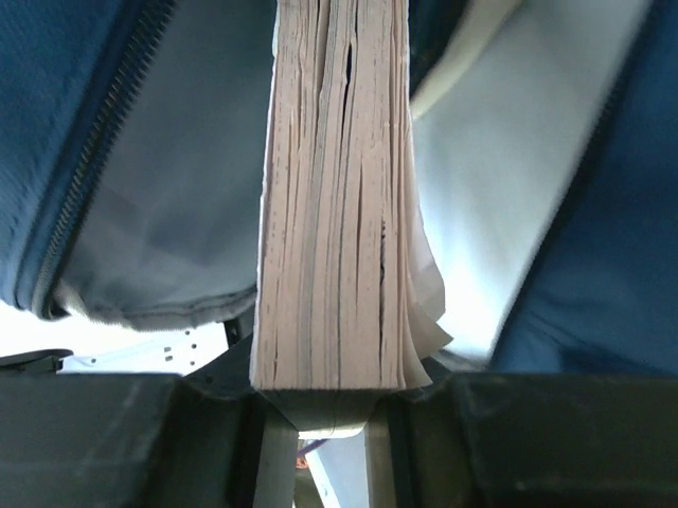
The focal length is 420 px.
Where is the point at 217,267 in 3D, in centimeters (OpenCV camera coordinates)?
(-6.6, 0.7, 22.2)

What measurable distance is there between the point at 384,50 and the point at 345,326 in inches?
2.05

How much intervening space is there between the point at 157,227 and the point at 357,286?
5.23 inches

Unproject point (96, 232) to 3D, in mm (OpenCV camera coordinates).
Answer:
(-86, -8, 146)

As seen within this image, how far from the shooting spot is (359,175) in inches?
2.86

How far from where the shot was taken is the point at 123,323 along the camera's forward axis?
0.571 feet

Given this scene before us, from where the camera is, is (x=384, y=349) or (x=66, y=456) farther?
(x=384, y=349)

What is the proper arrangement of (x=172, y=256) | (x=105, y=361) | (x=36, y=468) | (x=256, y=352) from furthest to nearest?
1. (x=105, y=361)
2. (x=172, y=256)
3. (x=256, y=352)
4. (x=36, y=468)

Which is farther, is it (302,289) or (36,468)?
(302,289)

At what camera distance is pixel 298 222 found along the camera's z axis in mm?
70

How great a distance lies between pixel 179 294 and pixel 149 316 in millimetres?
19

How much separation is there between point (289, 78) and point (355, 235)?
0.105ft

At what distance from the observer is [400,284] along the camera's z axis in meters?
0.069

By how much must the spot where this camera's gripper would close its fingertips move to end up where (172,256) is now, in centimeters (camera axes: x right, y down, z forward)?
(-7.4, -1.7, 4.0)

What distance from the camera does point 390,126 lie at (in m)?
0.075

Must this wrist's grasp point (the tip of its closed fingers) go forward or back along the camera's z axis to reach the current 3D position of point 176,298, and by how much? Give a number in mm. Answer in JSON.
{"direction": "forward", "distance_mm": 55}

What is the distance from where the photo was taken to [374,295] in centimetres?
6.8

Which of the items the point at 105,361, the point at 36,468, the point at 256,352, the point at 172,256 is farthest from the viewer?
the point at 105,361

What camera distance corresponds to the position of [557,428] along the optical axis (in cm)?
4.2

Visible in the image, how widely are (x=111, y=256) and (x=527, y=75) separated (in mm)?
199

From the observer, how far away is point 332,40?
0.078m

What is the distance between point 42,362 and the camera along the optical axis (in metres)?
0.457

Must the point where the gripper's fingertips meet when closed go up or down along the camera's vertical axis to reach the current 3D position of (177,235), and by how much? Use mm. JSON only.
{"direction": "up", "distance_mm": 26}

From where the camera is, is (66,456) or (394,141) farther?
(394,141)

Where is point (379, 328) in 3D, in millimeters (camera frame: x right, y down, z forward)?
(6, 12, 67)

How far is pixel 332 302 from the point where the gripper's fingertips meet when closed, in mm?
82

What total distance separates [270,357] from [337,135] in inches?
1.57
